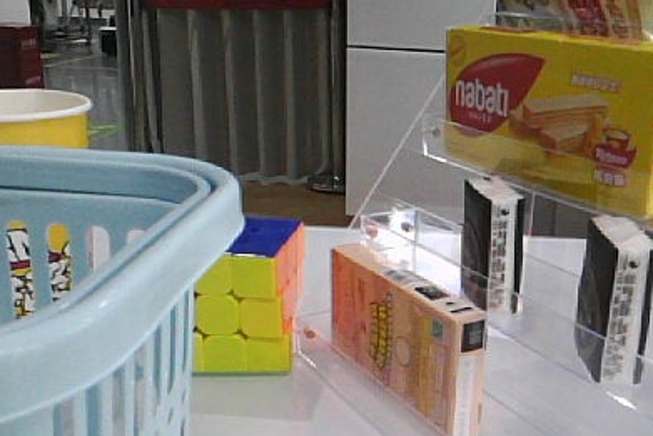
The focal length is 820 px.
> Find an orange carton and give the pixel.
(x=408, y=341)
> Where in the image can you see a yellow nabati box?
(x=570, y=94)
